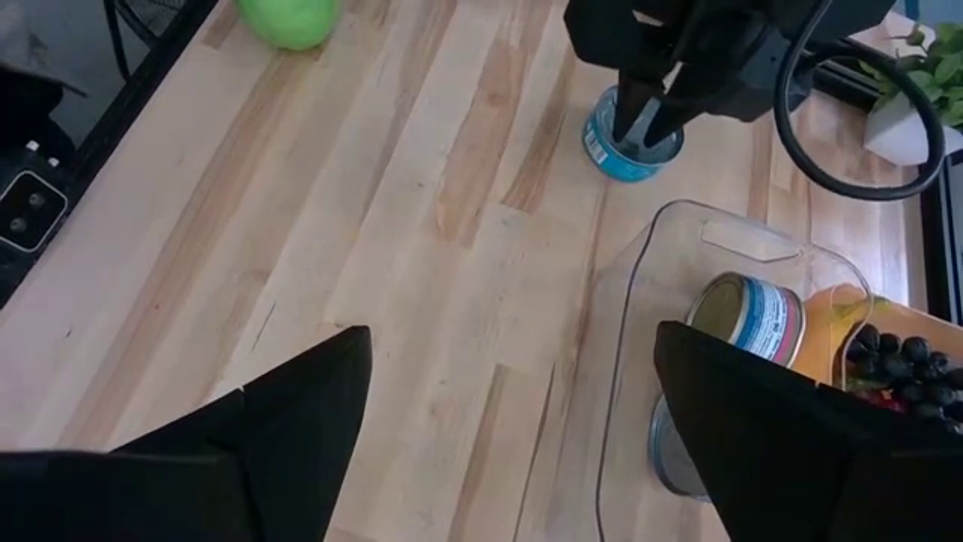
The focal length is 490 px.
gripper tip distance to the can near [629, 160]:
352 mm
